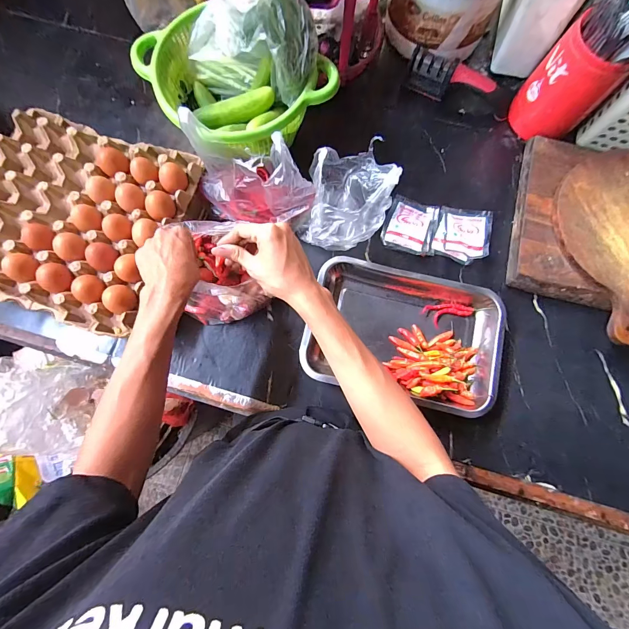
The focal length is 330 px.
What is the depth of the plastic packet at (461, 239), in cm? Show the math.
Endpoints: (431, 242), (490, 242)
True size ≈ 10.3 cm
Size in pixels = 490 - 431 = 59 px
Depth = focal length * true size / size in pixels = 330 * 10.3 / 59 = 57.6 cm
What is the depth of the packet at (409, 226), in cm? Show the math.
Endpoints: (385, 222), (433, 234)
True size ≈ 8.9 cm
Size in pixels = sqrt((433 - 385)^2 + (234 - 222)^2) = 49 px
Depth = focal length * true size / size in pixels = 330 * 8.9 / 49 = 59.9 cm
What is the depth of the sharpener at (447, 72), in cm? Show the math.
Endpoints: (409, 65), (510, 103)
True size ≈ 20.4 cm
Size in pixels = sqrt((510 - 409)^2 + (103 - 65)^2) = 108 px
Depth = focal length * true size / size in pixels = 330 * 20.4 / 108 = 62.3 cm
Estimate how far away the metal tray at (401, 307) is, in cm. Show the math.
Endpoints: (304, 328), (500, 377)
True size ≈ 32.5 cm
Size in pixels = sqrt((500 - 304)^2 + (377 - 328)^2) = 202 px
Depth = focal length * true size / size in pixels = 330 * 32.5 / 202 = 53.1 cm
